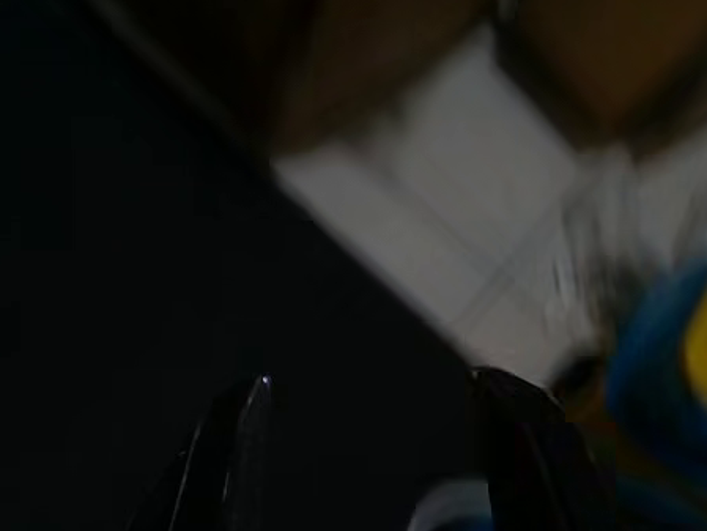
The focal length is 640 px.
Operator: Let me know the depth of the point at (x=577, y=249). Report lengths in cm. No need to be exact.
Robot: 103
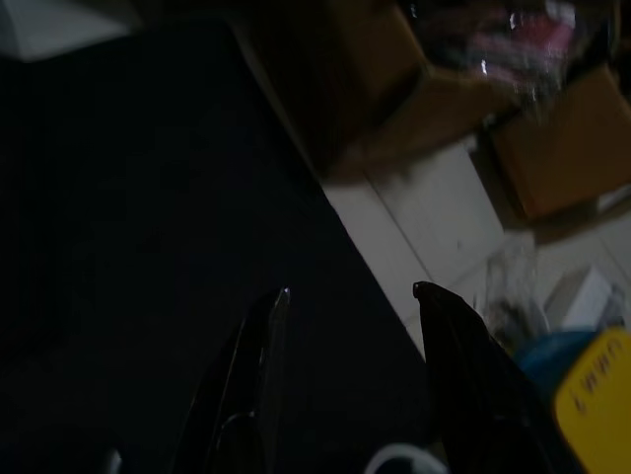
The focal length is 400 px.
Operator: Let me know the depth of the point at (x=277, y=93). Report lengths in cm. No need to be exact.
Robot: 89
